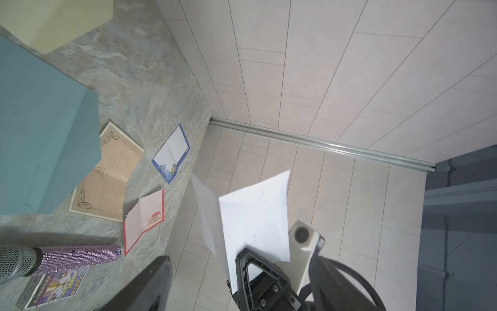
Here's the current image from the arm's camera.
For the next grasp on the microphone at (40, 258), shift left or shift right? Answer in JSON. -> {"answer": "left"}
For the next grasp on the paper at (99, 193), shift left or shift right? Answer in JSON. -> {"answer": "left"}
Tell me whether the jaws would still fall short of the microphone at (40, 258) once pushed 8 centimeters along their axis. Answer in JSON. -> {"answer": true}
